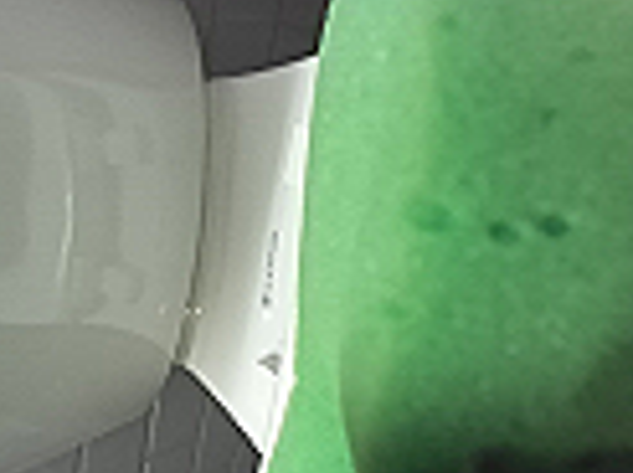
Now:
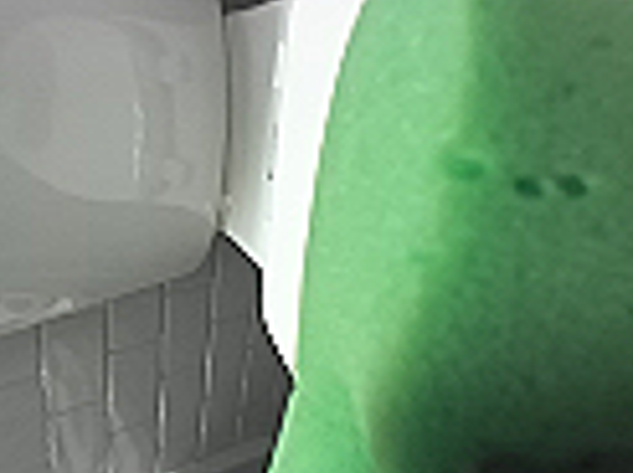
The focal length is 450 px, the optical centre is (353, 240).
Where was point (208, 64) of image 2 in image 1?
[178, 140]
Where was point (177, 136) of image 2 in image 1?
[126, 239]
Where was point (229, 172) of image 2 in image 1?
[195, 282]
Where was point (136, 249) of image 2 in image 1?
[48, 405]
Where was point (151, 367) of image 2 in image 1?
out of view
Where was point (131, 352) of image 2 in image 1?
out of view
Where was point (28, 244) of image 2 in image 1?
out of view
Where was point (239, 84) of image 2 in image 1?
[219, 168]
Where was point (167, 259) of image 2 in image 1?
[96, 410]
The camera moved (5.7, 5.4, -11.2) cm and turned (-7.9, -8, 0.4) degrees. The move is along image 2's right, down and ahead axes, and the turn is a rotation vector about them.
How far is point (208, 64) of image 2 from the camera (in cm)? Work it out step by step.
In image 1: (178, 140)
Lens distortion: small
Without the rotation = (178, 140) rotated by (7.9, 8, -0.4) degrees = (241, 79)
Parallax in x = 241 − 208 = 33 px
Pixels from centre = 241 − 353 = -112 px
Depth = (focal length × move right − pixels from centre × move ahead) / parallax = (450 × 5.7 − (-112) × (-11.2)) / 33 = (2565 − 1254.4) / 33 = 1310.6 / 33 = 39.7 cm
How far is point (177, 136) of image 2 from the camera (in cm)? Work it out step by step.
In image 1: (126, 239)
Lens distortion: small
Without the rotation = (126, 239) rotated by (7.9, 8, -0.4) degrees = (198, 180)
Parallax in y = 180 − 136 = 44 px
Pixels from centre = 180 − 240 = -60 px
Depth = (focal length × move down − pixels from centre × move ahead) / parallax = (450 × 5.4 − (-60) × (-11.2)) / 44 = (2430 − 672) / 44 = 1758 / 44 = 40.0 cm
